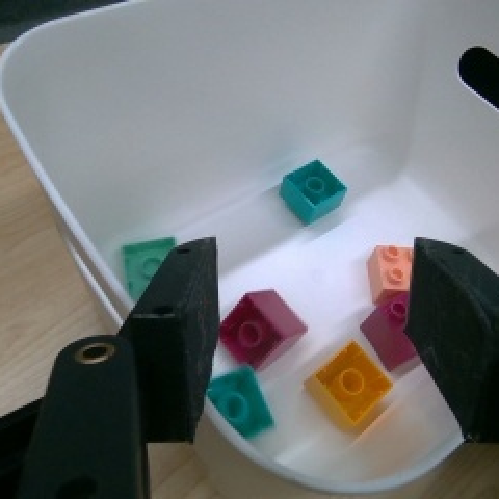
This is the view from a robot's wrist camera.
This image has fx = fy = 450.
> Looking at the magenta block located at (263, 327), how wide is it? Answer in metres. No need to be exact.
0.04 m
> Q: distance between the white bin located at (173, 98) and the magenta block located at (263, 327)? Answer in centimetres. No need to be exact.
12 cm
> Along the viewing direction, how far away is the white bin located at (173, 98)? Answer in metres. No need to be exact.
0.22 m
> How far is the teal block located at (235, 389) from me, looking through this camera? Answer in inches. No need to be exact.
9 in
